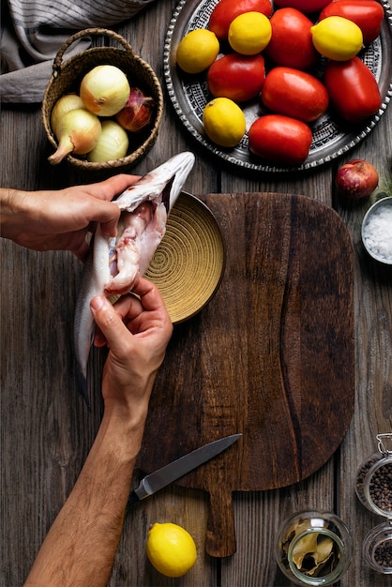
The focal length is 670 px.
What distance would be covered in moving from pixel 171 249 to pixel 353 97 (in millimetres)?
443

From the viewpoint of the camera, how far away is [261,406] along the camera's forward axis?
129 cm

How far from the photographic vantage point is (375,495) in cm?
126

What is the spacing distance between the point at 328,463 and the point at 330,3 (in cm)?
89

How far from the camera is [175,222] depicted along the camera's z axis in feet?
4.15

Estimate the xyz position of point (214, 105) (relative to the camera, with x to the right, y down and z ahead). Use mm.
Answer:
(34, -349, 1243)

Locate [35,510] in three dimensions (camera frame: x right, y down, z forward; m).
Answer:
(-0.32, 0.43, 1.33)

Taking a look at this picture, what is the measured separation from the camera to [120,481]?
1.11 meters

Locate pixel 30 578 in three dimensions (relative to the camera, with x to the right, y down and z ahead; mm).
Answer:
(-261, 448, 1056)

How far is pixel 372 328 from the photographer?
1.32 m

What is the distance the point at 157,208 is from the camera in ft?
3.75

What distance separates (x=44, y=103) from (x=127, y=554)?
87cm

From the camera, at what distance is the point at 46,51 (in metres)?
1.32

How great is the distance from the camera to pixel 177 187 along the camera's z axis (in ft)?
3.80

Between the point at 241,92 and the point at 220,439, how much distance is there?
66cm

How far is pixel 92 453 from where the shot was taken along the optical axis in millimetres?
1118

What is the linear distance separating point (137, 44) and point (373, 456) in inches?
36.6

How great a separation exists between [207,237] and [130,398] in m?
0.34
